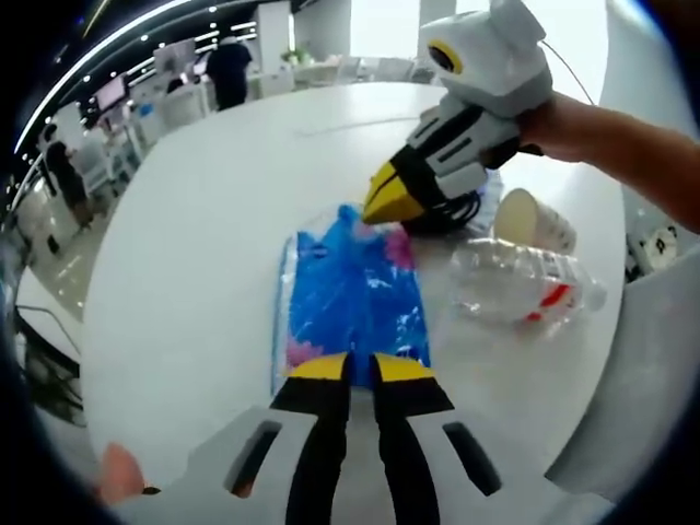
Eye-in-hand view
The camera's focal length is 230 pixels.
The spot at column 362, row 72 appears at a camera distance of 208.6 centimeters.
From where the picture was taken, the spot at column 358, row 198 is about 25.8 centimeters away.
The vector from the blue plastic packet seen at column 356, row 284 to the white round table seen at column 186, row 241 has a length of 21.4 centimeters.
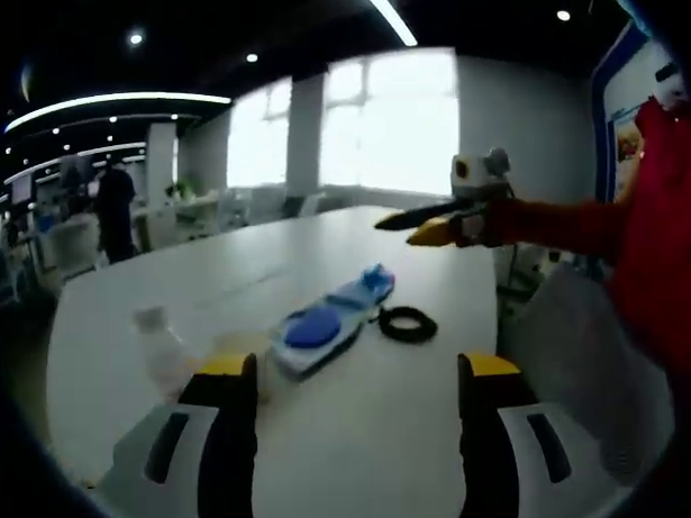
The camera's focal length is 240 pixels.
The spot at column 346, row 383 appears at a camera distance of 29.7 centimeters.
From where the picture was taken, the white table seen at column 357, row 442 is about 20.7 centimeters away.
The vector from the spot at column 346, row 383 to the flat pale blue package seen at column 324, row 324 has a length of 13.4 centimeters.
